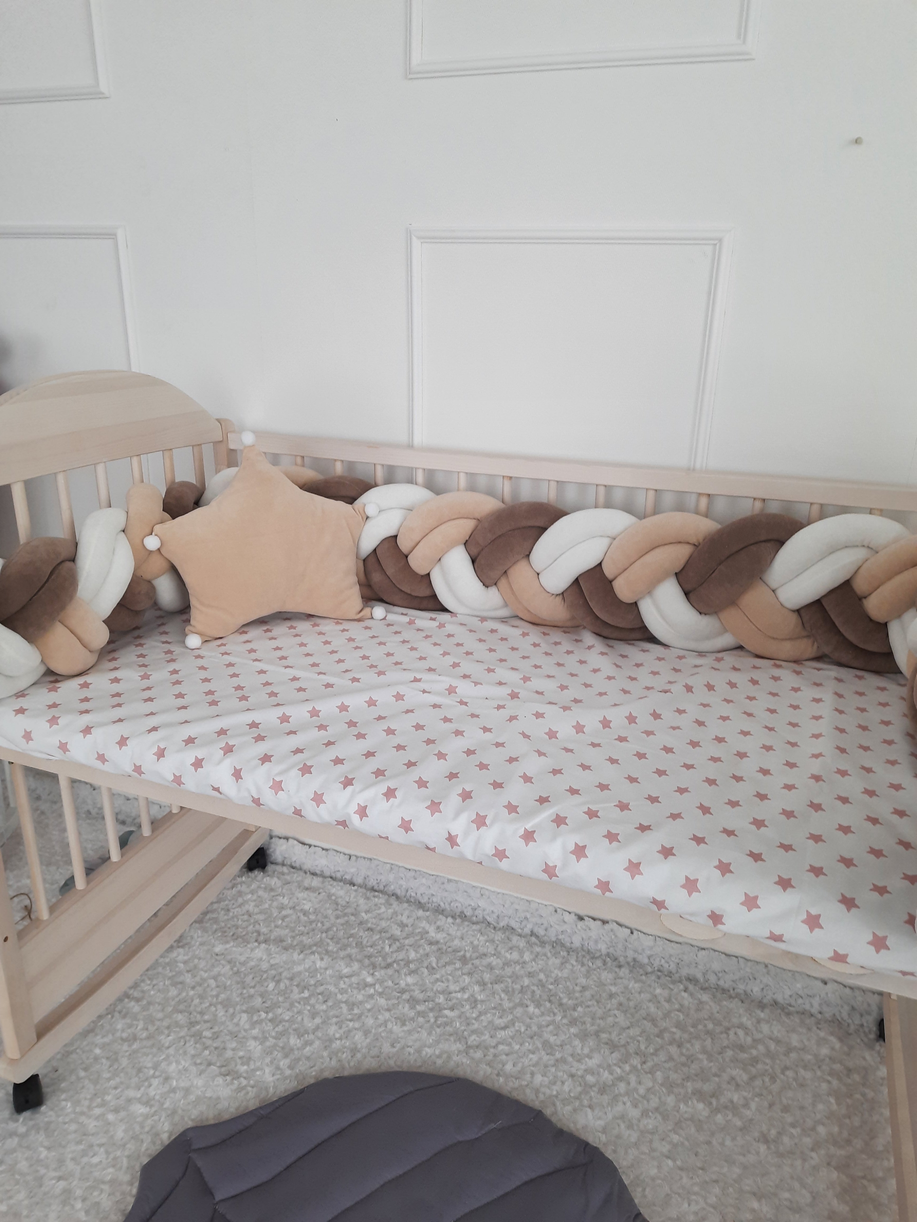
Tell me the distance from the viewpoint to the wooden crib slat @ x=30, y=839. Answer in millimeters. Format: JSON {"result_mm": 1612}
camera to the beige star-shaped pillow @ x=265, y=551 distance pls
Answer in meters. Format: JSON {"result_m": 1.643}
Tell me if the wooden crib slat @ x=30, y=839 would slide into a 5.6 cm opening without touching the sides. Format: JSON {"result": true}
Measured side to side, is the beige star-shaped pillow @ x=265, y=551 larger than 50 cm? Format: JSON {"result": false}
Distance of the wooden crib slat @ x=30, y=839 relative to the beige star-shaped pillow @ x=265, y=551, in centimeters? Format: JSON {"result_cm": 57.3}
